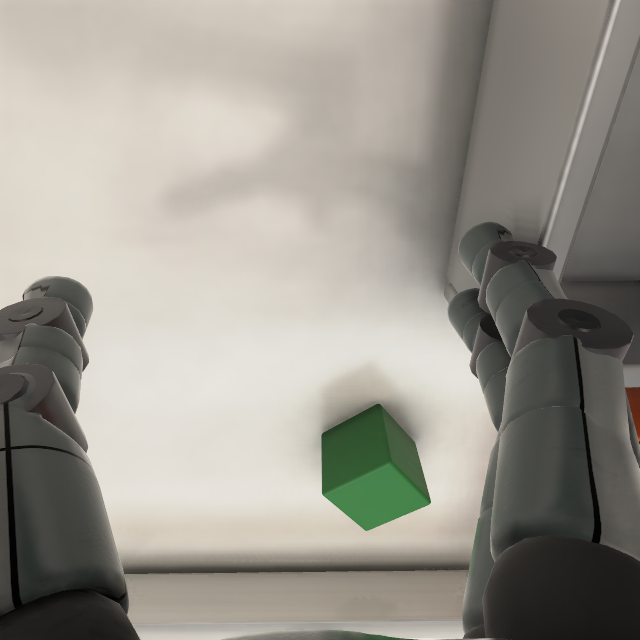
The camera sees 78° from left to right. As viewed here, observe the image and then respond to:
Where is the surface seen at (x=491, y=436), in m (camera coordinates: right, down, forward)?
(0.106, 0.072, 0.246)

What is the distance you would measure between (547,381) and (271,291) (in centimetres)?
14.6

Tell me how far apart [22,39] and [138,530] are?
301 millimetres

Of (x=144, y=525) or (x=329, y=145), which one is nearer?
(x=329, y=145)

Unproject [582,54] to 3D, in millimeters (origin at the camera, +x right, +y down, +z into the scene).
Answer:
(59, -60, 90)

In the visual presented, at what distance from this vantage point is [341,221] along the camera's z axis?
175mm

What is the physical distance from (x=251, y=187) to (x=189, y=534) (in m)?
0.26

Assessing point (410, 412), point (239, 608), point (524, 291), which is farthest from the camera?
point (239, 608)

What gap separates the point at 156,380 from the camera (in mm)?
221

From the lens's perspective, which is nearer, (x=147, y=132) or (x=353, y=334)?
(x=147, y=132)

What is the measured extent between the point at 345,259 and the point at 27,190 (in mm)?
139

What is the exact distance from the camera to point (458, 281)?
17.1 cm

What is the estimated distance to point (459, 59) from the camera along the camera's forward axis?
0.14 meters

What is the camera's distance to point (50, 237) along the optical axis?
0.18 metres

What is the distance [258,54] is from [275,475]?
0.766 feet

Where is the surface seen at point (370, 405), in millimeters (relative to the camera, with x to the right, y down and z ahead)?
(30, 50, 232)

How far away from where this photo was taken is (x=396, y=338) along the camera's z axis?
208 mm

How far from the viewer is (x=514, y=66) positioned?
0.12 metres

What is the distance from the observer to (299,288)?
192 mm

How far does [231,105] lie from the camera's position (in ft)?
0.50

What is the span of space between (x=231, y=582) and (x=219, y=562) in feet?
0.06

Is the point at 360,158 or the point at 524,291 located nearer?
the point at 524,291

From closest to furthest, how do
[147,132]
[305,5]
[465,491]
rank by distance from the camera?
[305,5], [147,132], [465,491]
